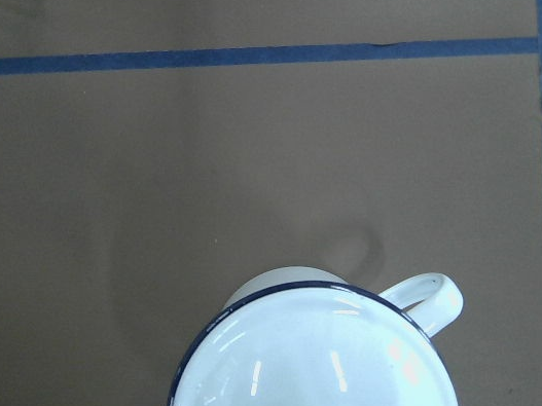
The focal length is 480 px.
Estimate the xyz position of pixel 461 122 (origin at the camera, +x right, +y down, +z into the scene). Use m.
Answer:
(0.111, -0.047, 0.280)

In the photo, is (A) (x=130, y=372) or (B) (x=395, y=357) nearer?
(B) (x=395, y=357)

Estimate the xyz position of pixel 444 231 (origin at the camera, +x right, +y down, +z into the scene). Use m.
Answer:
(0.101, 0.017, 0.280)

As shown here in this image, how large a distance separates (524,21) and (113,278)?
0.282 metres

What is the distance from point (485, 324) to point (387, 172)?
4.19 inches

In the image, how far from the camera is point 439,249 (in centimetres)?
28.0

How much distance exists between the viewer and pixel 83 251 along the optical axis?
0.912 ft

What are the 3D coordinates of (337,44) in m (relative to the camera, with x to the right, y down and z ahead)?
(0.039, -0.092, 0.279)

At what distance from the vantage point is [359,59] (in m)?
0.279

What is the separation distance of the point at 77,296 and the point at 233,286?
0.091 metres

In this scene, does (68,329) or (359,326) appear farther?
(68,329)

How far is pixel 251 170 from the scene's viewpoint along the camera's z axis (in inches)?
10.98

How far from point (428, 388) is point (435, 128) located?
0.521ft

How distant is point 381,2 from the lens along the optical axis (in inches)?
11.00

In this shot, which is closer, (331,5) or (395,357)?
(395,357)

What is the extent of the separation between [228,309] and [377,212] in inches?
5.19

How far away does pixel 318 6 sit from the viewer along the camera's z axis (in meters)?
0.279

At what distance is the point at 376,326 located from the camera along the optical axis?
0.170 m

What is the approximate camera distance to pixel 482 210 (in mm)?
280

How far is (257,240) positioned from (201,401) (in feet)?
0.390

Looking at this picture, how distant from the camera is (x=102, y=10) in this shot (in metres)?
0.278
